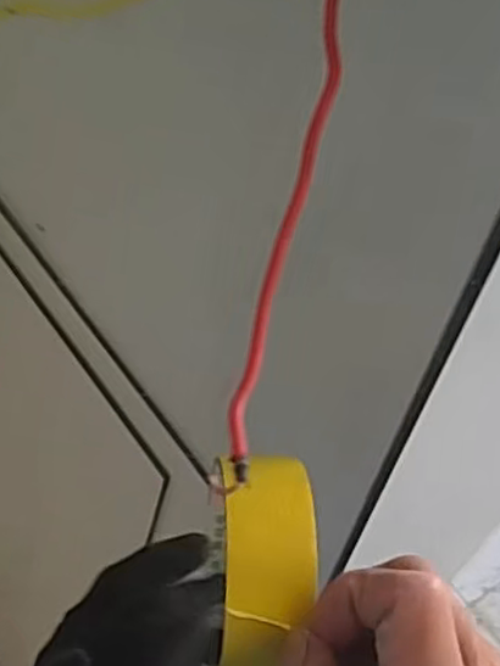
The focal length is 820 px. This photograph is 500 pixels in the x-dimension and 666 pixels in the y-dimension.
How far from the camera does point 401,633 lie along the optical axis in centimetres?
23.3

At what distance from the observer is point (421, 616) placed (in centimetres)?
23.3

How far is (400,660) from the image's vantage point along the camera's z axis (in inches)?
9.09

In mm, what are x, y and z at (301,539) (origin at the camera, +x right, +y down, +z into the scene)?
(17, 70, 274)

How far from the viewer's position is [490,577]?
1.517 metres

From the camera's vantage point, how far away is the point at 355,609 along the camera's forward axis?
0.248 m

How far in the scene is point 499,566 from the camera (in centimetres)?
153.3

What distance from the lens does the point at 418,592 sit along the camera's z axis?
0.776 ft

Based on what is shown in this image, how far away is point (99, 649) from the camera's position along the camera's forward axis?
28.0 cm

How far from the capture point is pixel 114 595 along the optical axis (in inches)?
12.42
